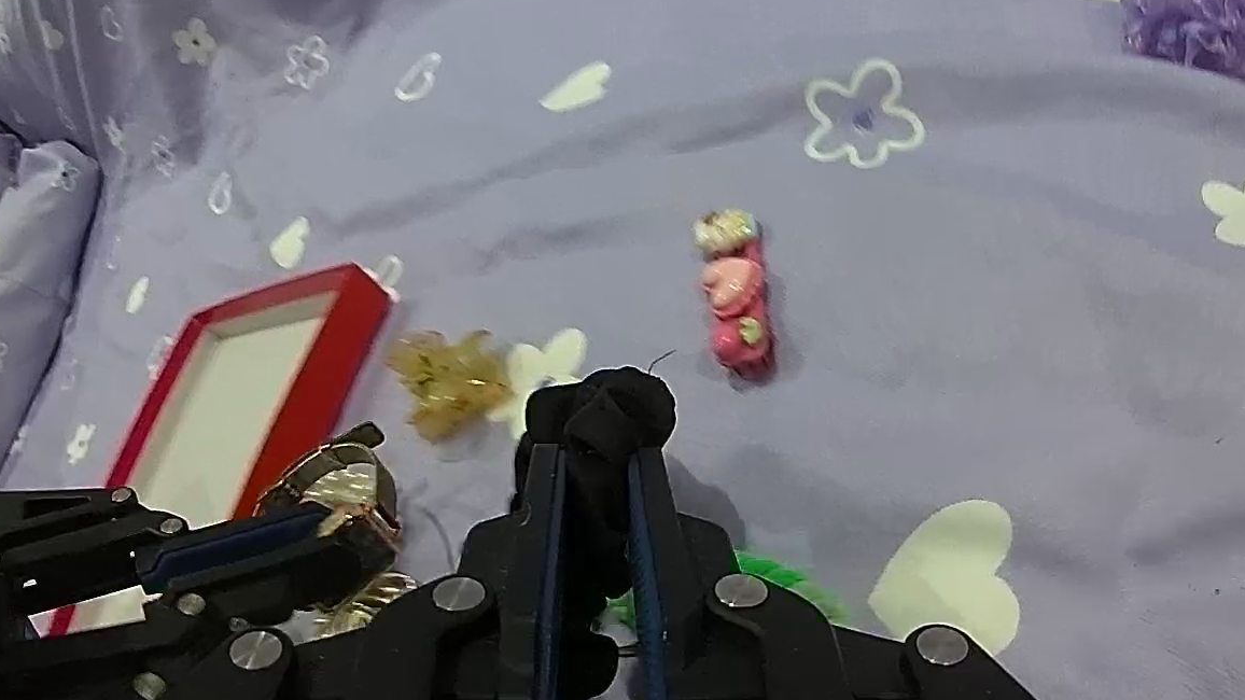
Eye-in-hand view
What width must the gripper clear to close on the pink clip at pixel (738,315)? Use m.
It measures about 0.019 metres.
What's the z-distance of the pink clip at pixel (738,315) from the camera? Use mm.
The depth is 187 millimetres.
